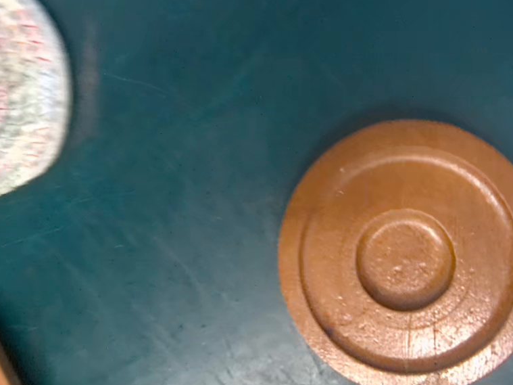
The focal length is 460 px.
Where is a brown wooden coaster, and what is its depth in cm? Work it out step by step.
Position in the image: (414, 235)
Opposite edges: (337, 143), (488, 371)
Apparent size = √((488 - 337)² + (371 - 143)²) = 273 px
True size ≈ 11.0 cm
Depth = focal length · true size / apparent size = 460 · 11.0 / 273 = 18.5 cm
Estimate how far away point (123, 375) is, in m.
0.227
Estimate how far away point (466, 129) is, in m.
0.192
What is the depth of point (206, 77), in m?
0.207
